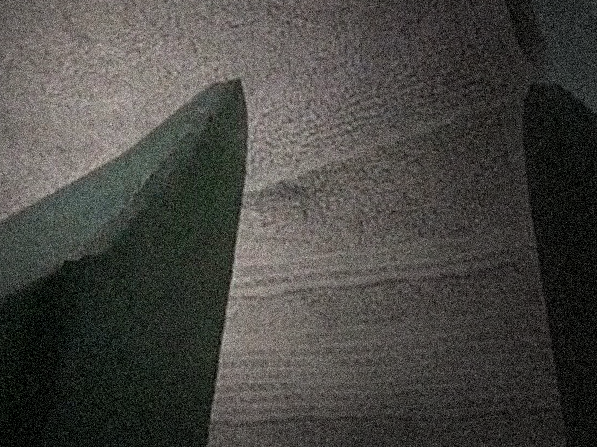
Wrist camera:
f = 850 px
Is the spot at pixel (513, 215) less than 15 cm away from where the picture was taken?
no
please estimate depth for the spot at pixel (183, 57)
23.5 cm
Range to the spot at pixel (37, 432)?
7.2 cm
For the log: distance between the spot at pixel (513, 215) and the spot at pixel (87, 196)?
14.6 cm
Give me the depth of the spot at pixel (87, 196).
9.9 cm
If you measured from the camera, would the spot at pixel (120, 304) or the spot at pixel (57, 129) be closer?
the spot at pixel (120, 304)
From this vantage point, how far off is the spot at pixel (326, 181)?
23.8 cm
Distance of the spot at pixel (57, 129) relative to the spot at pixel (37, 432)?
20.2 cm
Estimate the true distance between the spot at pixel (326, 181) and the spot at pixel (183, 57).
5.3 cm
